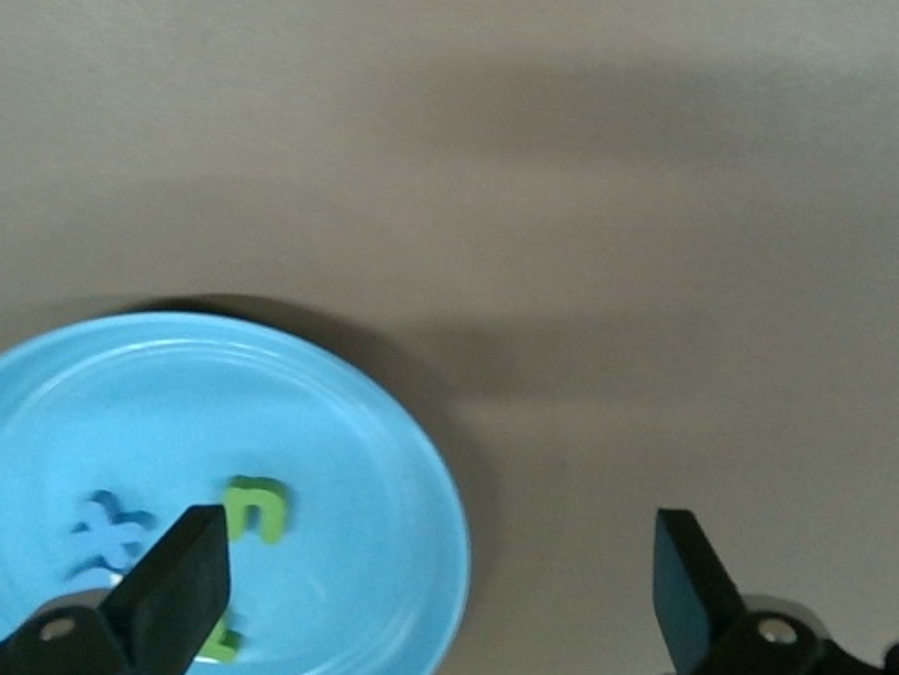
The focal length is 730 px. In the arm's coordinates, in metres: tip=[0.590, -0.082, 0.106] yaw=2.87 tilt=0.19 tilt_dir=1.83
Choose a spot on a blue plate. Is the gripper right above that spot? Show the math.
Blue plate: pixel (51, 472)
Spot straight below the gripper: (429, 367)
Gap right in the picture ≈ -0.142 m
Gap up in the picture ≈ -0.032 m
Picture right, in the arm's axes = (cos(yaw), sin(yaw)) = (cos(2.87), sin(2.87)) = (-0.963, 0.268)
Picture up, in the arm's axes = (-sin(yaw), cos(yaw)) = (-0.268, -0.963)
Move = gap right × picture right + gap up × picture up = -0.142 × (-0.963, 0.268) + (-0.032) × (-0.268, -0.963) = (0.145, -0.007) m
Target = tip + move = (0.590, -0.082) + (0.145, -0.007) = (0.735, -0.089) m
Length of the move = √(0.145² + (-0.007)²) = 0.145 m
Lined up (within 0.02 m)? 0.145 ≥ 0.02, so no
